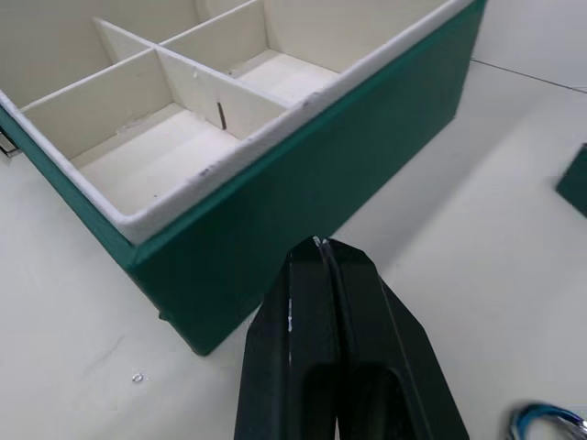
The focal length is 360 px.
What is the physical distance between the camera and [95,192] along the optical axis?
0.291 ft

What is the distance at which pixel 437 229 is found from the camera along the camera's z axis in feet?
0.48

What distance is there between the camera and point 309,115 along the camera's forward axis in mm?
108

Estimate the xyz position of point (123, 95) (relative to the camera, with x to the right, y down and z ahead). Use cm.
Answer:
(-9.7, -7.3, 20.3)

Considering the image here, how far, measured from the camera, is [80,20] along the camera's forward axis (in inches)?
9.38

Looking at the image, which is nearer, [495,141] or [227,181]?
[227,181]

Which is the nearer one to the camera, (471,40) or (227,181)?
(227,181)

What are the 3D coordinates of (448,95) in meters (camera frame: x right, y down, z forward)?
(0.077, -0.062, 0.172)

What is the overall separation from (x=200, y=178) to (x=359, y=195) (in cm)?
8.2

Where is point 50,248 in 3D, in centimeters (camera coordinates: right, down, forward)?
(-11.1, 1.2, 16.2)

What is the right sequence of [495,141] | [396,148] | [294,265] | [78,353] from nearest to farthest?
[294,265] < [78,353] < [396,148] < [495,141]

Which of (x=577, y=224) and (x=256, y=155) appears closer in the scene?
(x=256, y=155)

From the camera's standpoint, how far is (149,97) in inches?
8.42

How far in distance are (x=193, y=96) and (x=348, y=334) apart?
0.18m

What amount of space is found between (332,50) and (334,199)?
12.2cm

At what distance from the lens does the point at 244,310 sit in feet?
0.42

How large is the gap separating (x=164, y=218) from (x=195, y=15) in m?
0.26

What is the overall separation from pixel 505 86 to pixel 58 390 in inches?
10.33

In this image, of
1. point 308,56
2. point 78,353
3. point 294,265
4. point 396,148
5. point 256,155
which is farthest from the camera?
point 308,56

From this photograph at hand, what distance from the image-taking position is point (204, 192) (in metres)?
0.09

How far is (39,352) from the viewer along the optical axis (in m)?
0.13

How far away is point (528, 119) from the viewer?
0.19 m

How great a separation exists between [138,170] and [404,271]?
0.14 m
